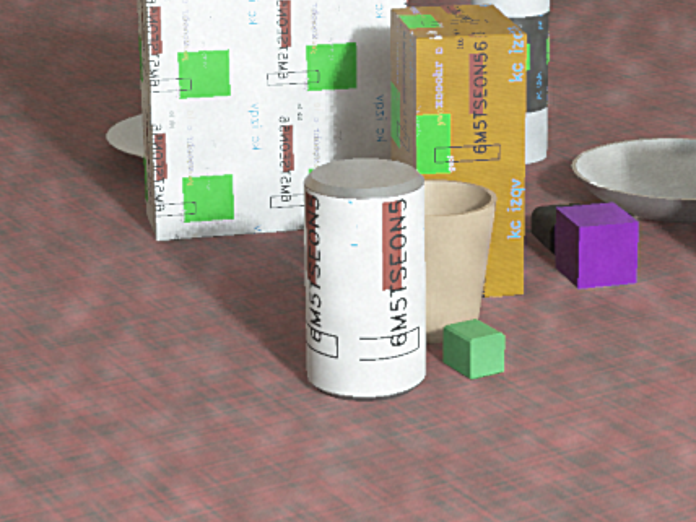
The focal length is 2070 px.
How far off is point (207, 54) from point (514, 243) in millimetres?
251

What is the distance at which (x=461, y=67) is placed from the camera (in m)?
1.241

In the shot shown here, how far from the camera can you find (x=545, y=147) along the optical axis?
1.589m

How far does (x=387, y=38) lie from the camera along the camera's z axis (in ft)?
4.577

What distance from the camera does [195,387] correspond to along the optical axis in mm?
1158

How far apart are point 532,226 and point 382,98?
0.442 ft

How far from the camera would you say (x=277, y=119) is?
1397mm

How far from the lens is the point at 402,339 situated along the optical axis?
3.696 feet

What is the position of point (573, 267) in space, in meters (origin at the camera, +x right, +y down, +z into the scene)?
(0.143, 0.004, 1.309)

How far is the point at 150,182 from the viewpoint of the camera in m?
1.422

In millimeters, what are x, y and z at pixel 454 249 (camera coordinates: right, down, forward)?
(62, -7, 1193)

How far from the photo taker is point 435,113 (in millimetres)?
1248

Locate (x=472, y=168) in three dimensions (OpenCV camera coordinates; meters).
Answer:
(0.076, -0.057, 1.263)

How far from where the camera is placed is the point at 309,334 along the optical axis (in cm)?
114.1
